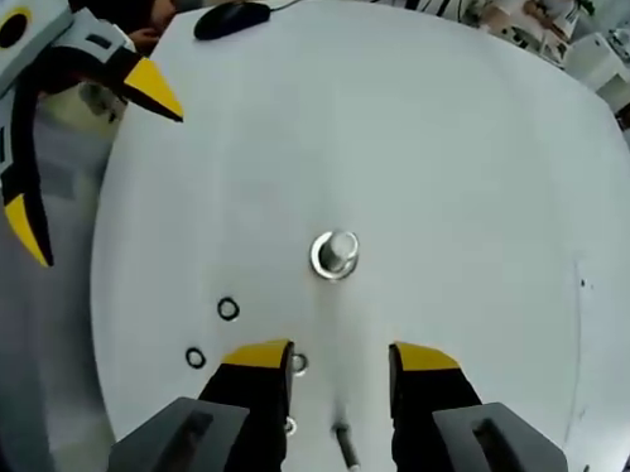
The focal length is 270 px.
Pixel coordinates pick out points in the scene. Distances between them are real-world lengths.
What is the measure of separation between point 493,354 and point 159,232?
33.7cm

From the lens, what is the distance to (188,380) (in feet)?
0.613

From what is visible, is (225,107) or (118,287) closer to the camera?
(118,287)

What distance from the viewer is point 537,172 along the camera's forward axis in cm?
25.6

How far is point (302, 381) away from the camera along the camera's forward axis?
0.193 m

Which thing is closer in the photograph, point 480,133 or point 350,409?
point 350,409

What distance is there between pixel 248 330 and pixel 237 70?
10.94 inches

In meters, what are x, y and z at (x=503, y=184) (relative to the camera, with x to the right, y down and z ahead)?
(0.212, -0.057, 0.246)

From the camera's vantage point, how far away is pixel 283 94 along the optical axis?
0.835 ft

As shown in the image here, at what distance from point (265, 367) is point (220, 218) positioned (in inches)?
6.40

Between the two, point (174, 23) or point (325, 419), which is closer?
point (325, 419)

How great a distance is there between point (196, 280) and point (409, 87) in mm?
305

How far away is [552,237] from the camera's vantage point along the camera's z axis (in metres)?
0.236

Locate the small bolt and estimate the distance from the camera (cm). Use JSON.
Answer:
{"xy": [346, 447], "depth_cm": 15.3}

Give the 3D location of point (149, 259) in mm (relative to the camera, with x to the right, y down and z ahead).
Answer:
(-149, 22, 208)

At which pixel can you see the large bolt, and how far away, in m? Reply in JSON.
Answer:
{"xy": [333, 253], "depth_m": 0.154}

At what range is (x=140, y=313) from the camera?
7.75 inches

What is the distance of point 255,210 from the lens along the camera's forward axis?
22.4 centimetres

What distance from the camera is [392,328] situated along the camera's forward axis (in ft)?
0.678
